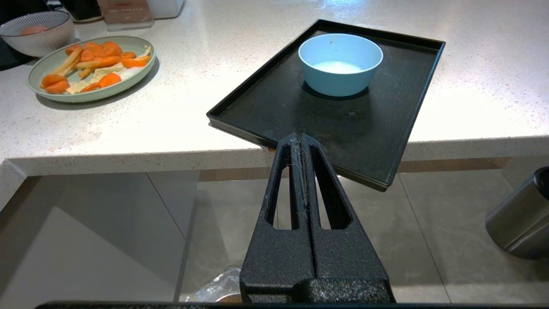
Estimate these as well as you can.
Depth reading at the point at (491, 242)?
It's roughly 109.6 cm from the lens.
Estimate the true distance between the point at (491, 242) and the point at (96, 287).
Roughly 133.1 cm in a straight line.
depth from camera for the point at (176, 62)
Somewhere near 49.8 cm.
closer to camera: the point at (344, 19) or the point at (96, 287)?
The point at (96, 287) is closer.
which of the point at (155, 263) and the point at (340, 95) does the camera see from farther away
It would be the point at (155, 263).
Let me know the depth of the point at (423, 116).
38.9 cm from the camera.
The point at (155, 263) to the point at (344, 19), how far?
Straight line: 78.9 cm.
